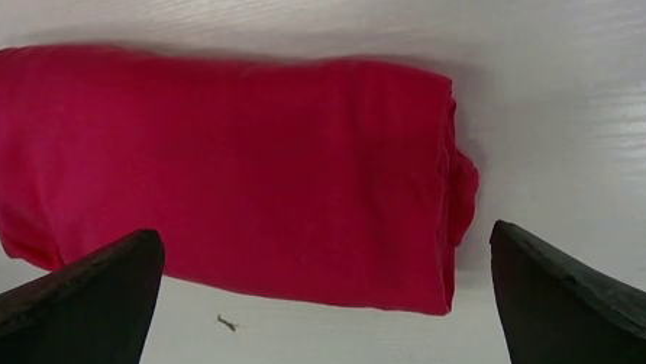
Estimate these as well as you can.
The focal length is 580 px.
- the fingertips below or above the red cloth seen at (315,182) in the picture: Below.
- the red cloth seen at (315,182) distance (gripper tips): 72 millimetres.
